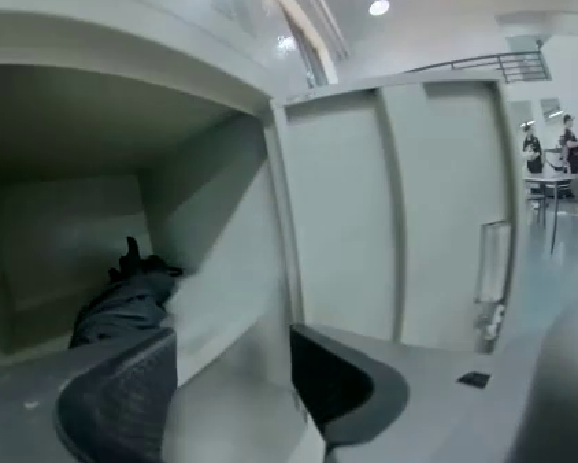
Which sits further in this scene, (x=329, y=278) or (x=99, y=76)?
(x=329, y=278)

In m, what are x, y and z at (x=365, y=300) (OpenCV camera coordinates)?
(0.082, 0.072, 0.218)

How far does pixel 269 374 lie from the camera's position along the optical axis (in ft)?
1.015

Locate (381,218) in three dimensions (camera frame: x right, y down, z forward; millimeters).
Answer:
(88, -12, 199)

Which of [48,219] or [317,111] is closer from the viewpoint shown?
[317,111]

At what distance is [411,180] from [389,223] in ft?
0.146

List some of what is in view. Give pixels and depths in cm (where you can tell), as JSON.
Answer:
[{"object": "door", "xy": [396, 218], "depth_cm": 19.5}, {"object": "umbrella", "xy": [122, 300]}, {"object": "locker", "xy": [54, 223], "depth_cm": 22.2}]

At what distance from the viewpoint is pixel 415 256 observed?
19.8cm

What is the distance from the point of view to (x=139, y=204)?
0.390 m

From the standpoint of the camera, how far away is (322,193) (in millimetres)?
202

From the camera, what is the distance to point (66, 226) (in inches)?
9.61

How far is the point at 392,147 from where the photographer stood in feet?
0.589

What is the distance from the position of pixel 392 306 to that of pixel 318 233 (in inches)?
4.33

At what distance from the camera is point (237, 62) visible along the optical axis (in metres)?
0.128

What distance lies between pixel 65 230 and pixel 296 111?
1.451ft

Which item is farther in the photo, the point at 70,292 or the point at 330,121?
the point at 70,292

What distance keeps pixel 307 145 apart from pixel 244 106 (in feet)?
0.229

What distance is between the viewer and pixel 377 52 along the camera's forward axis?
4561 millimetres
